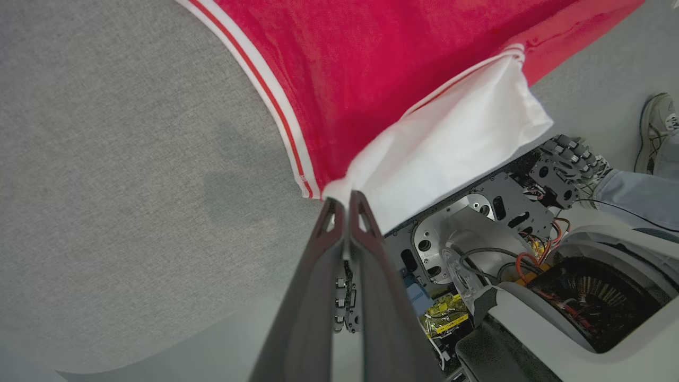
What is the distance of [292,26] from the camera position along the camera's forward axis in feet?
0.571

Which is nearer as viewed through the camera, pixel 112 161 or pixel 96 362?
pixel 112 161

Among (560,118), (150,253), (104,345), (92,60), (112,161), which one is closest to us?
(92,60)

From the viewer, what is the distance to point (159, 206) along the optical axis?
197 millimetres

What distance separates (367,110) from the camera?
0.680ft

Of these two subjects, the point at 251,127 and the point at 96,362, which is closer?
the point at 251,127

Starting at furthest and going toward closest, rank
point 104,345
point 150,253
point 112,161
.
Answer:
point 104,345 → point 150,253 → point 112,161

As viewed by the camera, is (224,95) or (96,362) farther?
(96,362)

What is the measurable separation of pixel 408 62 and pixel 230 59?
0.131 m

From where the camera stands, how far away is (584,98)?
0.270 metres

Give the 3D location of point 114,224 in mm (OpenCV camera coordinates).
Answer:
(-173, 32, 194)

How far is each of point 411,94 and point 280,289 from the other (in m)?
0.217

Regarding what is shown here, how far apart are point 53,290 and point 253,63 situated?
0.250 m

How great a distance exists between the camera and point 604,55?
0.255 metres

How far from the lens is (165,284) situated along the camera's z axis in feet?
0.735

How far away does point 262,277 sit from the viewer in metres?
0.248

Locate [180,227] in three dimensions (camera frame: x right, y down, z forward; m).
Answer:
(-0.128, 0.037, 0.208)

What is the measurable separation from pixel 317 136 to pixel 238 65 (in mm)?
74

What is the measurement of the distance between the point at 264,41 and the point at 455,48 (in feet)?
0.480

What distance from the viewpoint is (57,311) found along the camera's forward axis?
20.9cm

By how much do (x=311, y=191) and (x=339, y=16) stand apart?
13.3cm

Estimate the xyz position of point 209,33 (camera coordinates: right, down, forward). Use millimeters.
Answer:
(-85, -98, 167)

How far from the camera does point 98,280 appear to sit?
0.207 meters
